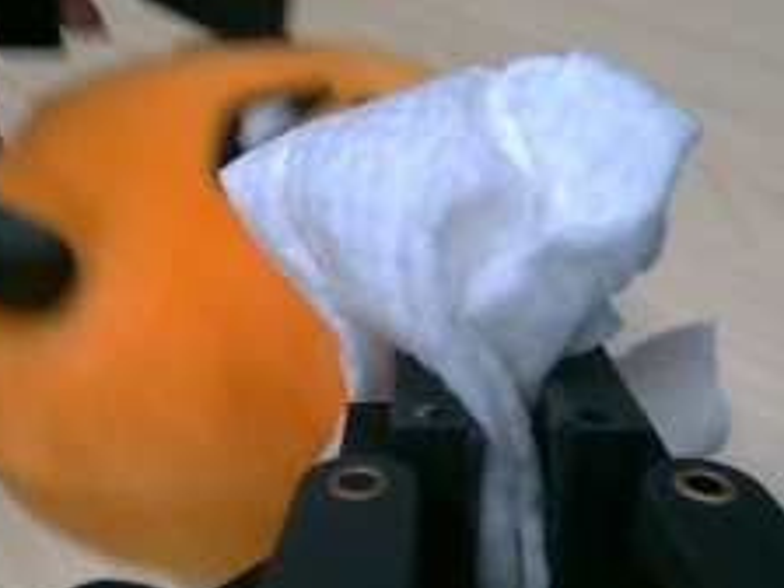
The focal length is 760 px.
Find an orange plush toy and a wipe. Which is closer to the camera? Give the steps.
Orange plush toy: at (148, 397), depth ~ 12.5 cm
Wipe: at (453, 208), depth ~ 8.3 cm
Compare the depths: 8.3 < 12.5
Answer: wipe
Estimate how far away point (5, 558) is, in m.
0.20
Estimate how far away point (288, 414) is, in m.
0.11
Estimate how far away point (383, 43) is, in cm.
32.6
